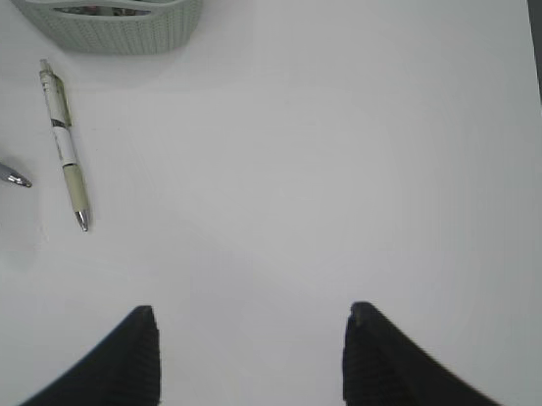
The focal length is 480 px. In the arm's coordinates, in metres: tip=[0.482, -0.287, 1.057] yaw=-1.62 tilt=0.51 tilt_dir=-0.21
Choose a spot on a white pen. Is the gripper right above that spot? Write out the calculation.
White pen: pixel (51, 82)
Spot straight below the gripper: (214, 273)
Error right in the image ≈ -0.135 m
Error up in the image ≈ 0.158 m
Image right, in the arm's axes = (cos(yaw), sin(yaw)) = (cos(-1.62), sin(-1.62)) = (-0.049, -0.999)
Image up, in the arm's axes = (-sin(yaw), cos(yaw)) = (0.999, -0.049)
Move = error right * image right + error up * image up = -0.135 * (-0.049, -0.999) + 0.158 * (0.999, -0.049) = (0.164, 0.127) m
New position = tip + move = (0.482, -0.287) + (0.164, 0.127) = (0.646, -0.160) m
Distance to move = sqrt(0.164^2 + 0.127^2) = 0.207 m
Lined up (within 0.02 m)? 0.207 >= 0.02, so no
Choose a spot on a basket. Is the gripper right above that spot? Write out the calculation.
Basket: pixel (165, 25)
Spot straight below the gripper: (214, 273)
Error right in the image ≈ -0.039 m
Error up in the image ≈ 0.187 m
Image right, in the arm's axes = (cos(yaw), sin(yaw)) = (cos(-1.62), sin(-1.62)) = (-0.049, -0.999)
Image up, in the arm's axes = (-sin(yaw), cos(yaw)) = (0.999, -0.049)
Move = error right * image right + error up * image up = -0.039 * (-0.049, -0.999) + 0.187 * (0.999, -0.049) = (0.189, 0.030) m
New position = tip + move = (0.482, -0.287) + (0.189, 0.030) = (0.671, -0.257) m
Distance to move = sqrt(0.189^2 + 0.030^2) = 0.191 m
Lined up (within 0.02 m)? 0.191 >= 0.02, so no
